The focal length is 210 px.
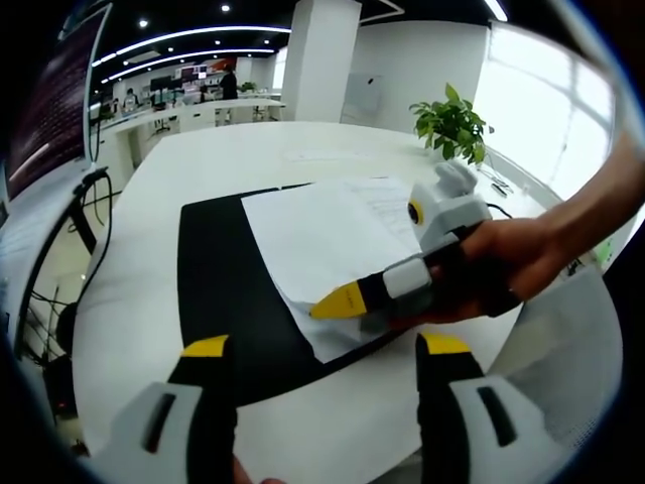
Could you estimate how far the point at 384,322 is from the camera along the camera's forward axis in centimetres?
20.0

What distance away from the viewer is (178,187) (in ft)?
1.169

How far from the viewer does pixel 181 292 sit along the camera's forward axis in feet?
0.625

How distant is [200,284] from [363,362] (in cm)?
18.8

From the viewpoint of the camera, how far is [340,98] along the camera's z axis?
8.522 ft

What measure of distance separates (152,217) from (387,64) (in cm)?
353.3

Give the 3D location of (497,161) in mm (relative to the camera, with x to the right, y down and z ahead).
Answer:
(1892, -879, 1627)

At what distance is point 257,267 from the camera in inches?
9.35

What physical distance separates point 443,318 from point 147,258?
0.354m

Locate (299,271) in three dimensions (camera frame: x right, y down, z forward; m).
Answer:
(-0.029, 0.034, 0.239)

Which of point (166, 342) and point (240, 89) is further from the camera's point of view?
point (240, 89)

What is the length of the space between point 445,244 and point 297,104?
2.918 metres

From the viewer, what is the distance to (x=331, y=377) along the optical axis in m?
0.157

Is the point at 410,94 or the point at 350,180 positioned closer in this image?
the point at 350,180

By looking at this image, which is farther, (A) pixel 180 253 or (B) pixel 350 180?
(B) pixel 350 180

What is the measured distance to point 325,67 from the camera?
2.124 m

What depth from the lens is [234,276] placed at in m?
0.222
